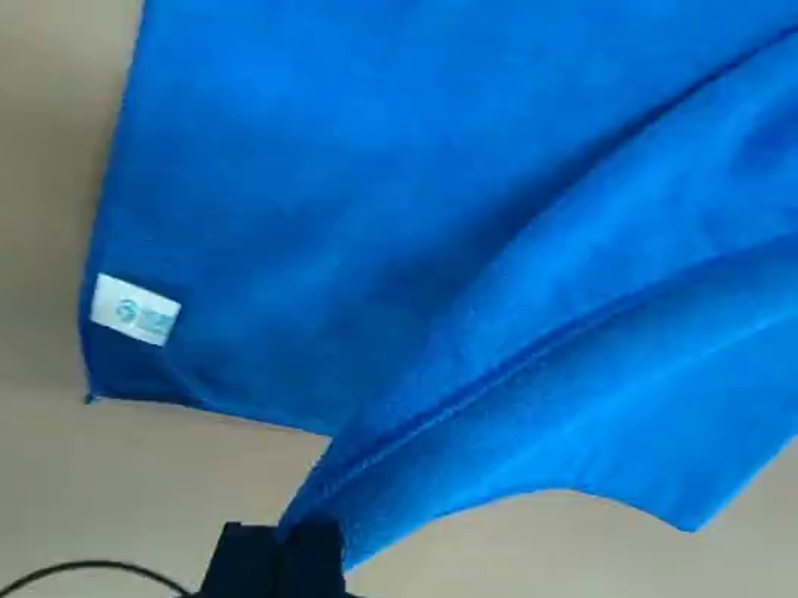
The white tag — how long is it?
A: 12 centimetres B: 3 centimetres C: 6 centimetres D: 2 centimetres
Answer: B
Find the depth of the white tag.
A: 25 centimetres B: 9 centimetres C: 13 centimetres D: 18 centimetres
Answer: A
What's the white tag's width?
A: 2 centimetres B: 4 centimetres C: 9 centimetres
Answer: A
